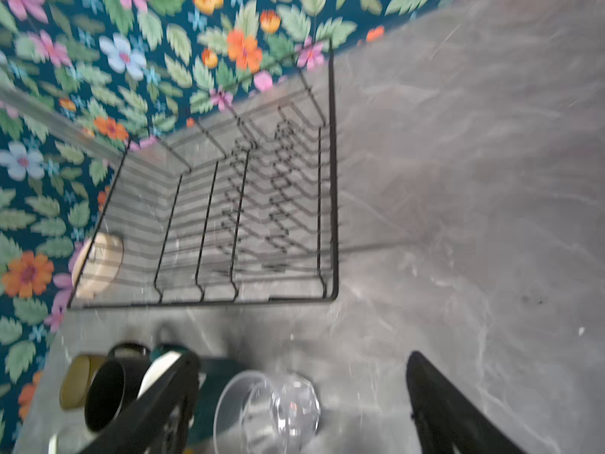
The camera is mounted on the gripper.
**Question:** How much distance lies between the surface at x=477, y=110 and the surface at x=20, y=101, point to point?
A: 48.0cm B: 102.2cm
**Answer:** B: 102.2cm

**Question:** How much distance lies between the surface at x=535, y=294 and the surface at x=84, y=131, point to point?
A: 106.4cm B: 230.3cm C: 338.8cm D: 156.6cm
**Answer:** A: 106.4cm

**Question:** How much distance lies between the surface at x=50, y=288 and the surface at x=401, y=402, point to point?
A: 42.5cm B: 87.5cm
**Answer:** B: 87.5cm

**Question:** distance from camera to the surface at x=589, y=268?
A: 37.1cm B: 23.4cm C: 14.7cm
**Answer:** B: 23.4cm

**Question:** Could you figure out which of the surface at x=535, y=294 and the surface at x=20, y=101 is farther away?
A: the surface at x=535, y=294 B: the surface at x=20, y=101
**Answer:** B: the surface at x=20, y=101

